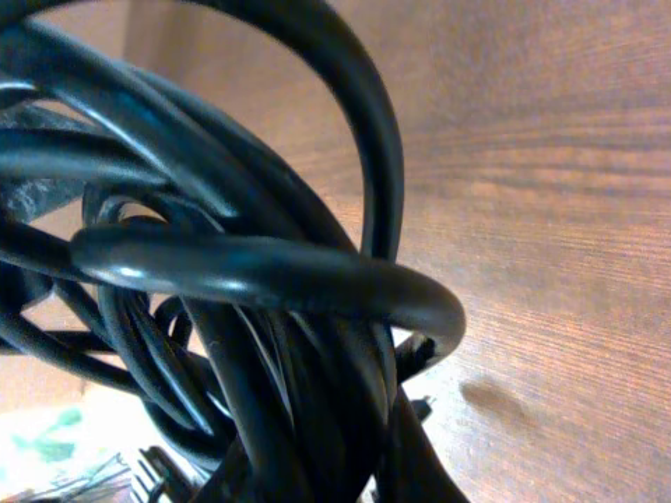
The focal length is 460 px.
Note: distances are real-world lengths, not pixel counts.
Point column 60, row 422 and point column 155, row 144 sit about 282.9 centimetres from each other.
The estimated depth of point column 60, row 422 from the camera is 234.8 centimetres.
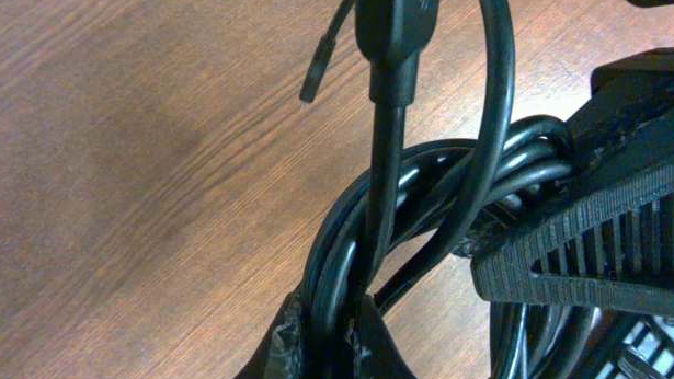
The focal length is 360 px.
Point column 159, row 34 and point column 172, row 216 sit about 15.1 centimetres from each other.
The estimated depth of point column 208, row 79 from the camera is 29.4 centimetres.
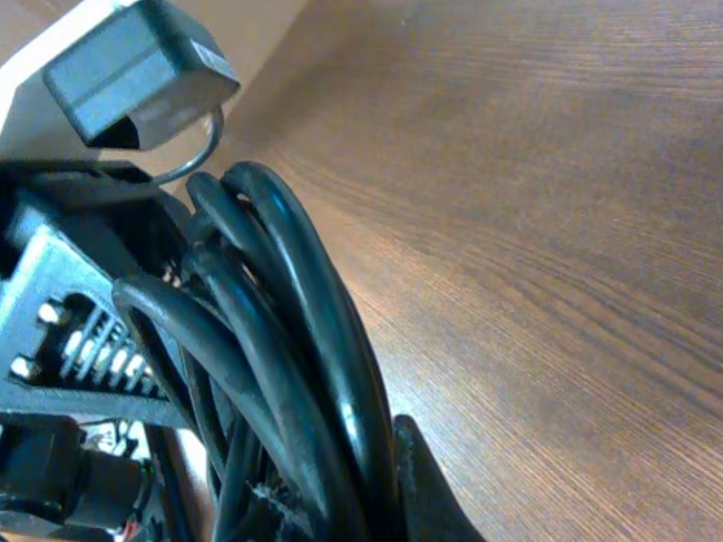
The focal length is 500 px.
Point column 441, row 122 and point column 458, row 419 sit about 28.7 centimetres from each other.
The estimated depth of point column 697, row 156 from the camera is 29.3 centimetres.
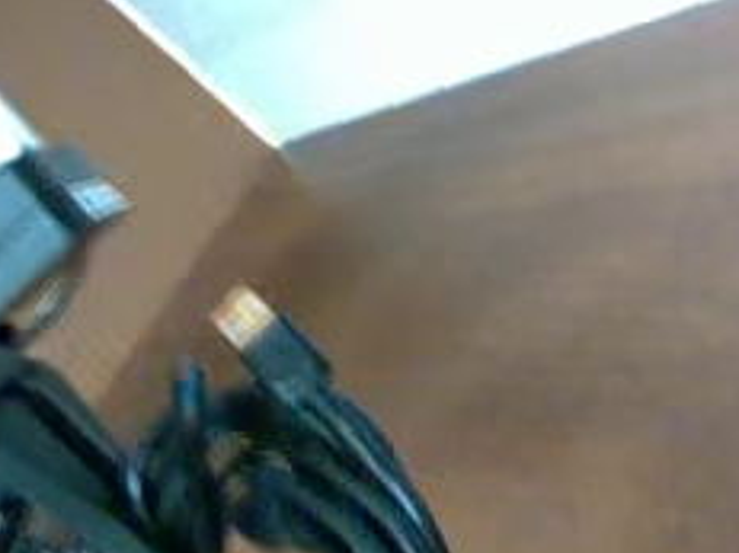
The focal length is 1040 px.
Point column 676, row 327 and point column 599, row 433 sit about 5.7 centimetres from each other.
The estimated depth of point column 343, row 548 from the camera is 23.5 centimetres.
